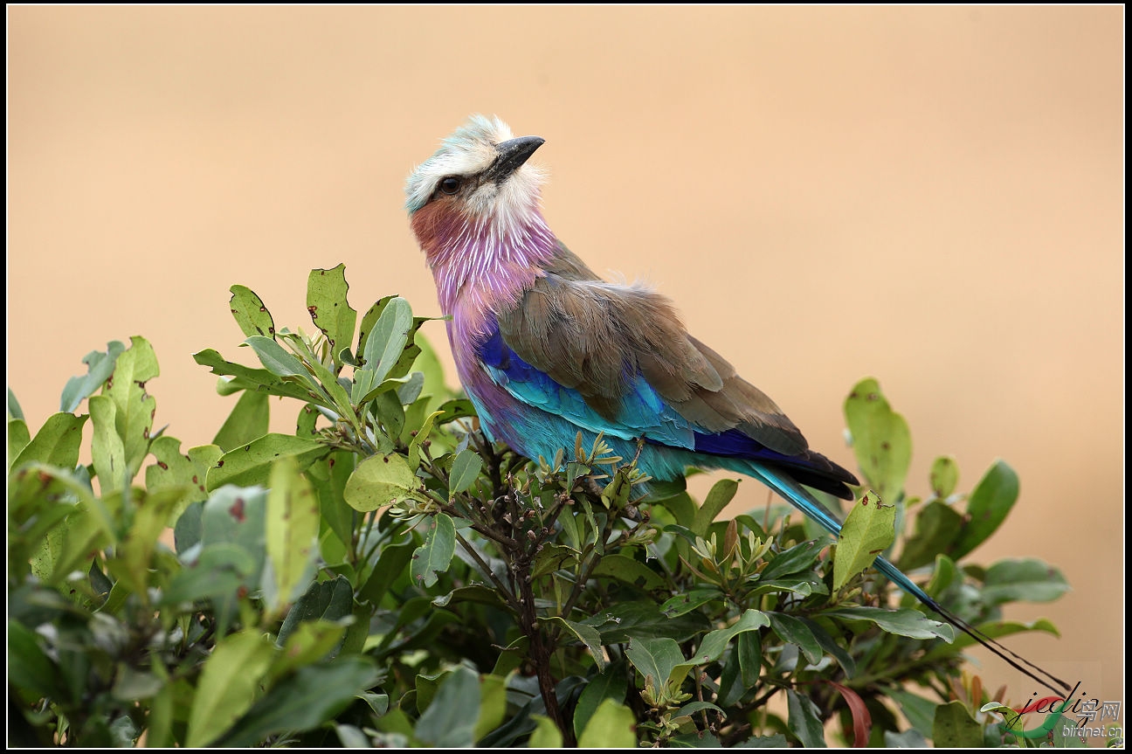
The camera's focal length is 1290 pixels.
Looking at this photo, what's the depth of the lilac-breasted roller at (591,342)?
53.1 centimeters.
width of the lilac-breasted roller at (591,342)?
8.5 centimeters.
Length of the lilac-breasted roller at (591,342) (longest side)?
34.0 centimeters.
